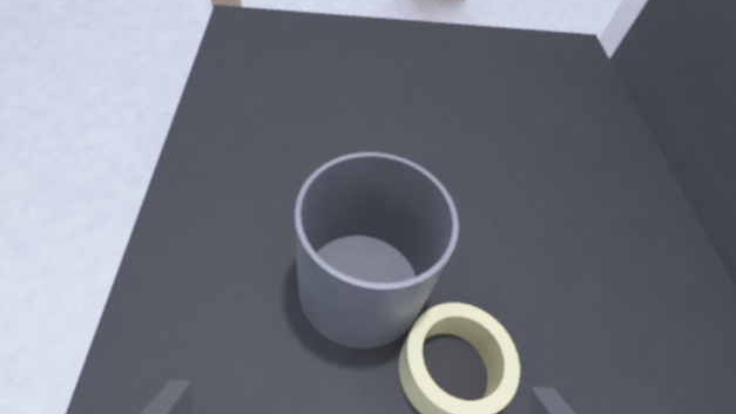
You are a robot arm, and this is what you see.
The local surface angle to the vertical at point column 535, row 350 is 90°.
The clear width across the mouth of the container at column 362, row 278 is 129 millimetres.
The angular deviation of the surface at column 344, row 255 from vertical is 90°.
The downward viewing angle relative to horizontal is 54°.
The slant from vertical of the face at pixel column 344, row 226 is 1°.
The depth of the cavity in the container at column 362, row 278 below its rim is 141 millimetres.
